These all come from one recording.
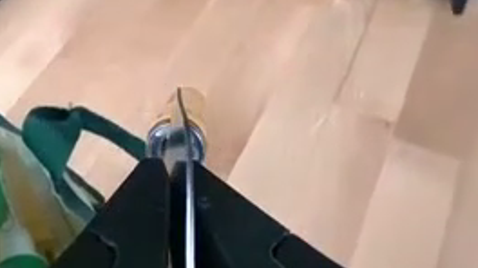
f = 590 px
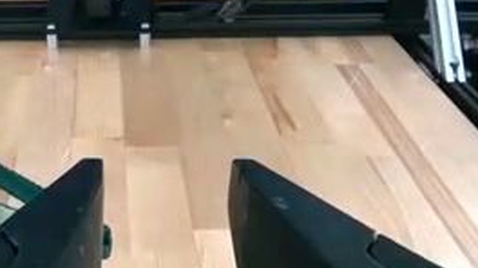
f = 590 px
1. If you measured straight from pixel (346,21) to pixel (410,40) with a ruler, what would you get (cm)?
About 7.4 cm.
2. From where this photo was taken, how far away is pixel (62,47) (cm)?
It's roughly 64.4 cm from the lens.
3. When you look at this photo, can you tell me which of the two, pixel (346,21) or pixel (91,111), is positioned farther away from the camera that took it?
The more distant is pixel (346,21).
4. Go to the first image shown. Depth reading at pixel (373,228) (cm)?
The depth is 42.3 cm.
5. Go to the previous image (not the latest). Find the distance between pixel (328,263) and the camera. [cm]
Estimated at 7.3 cm.
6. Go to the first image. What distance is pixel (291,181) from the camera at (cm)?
It's 44.2 cm away.
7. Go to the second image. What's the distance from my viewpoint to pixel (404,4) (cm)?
It's 73.1 cm away.
